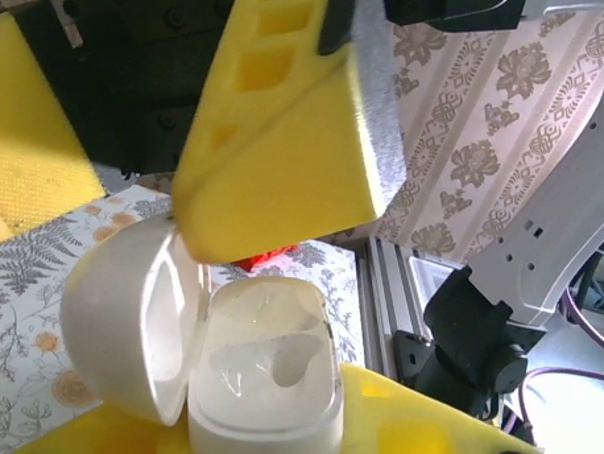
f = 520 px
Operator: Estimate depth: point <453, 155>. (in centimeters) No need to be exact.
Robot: 72 cm.
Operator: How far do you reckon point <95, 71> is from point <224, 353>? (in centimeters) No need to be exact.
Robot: 12 cm.
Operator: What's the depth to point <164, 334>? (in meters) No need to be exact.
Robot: 0.06 m.
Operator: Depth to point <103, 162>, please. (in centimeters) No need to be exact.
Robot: 16 cm.
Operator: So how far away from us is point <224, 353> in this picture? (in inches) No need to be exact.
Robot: 3 in.
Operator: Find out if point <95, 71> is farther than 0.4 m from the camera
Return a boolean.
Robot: False
